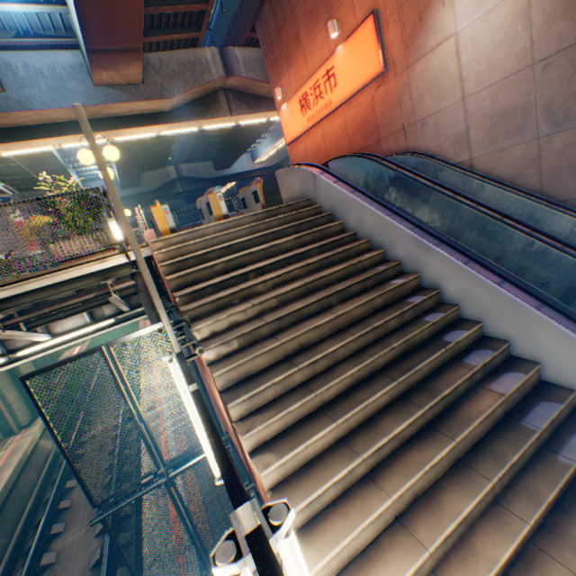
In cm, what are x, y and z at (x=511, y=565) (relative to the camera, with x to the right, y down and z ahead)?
(211, 262, 272)

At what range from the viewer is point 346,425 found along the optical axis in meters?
3.48

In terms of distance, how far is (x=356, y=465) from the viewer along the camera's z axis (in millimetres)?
3121

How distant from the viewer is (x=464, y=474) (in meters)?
3.15

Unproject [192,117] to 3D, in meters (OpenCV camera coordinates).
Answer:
(-5.45, -9.70, 16.38)

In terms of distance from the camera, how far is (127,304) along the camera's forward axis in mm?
7336

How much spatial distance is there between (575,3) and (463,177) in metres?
3.42

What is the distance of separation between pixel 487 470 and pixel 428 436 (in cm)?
62

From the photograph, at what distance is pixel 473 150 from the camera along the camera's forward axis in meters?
7.79

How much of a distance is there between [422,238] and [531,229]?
2.33 m

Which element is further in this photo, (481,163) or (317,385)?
(481,163)

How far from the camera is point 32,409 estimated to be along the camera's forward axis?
46.7 feet

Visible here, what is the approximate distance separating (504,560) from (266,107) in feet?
69.7

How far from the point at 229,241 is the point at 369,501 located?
5.02 metres

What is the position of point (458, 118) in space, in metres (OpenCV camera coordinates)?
(4.64, -4.61, 7.83)

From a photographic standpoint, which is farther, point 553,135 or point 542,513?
point 553,135

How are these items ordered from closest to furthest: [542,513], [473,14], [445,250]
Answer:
[542,513] → [445,250] → [473,14]

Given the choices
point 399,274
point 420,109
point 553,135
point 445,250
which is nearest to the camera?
point 445,250

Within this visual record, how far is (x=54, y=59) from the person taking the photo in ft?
40.7

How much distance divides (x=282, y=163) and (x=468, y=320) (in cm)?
4179

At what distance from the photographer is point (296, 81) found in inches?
505

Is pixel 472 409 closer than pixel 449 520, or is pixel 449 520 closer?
pixel 449 520

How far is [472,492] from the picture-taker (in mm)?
2959
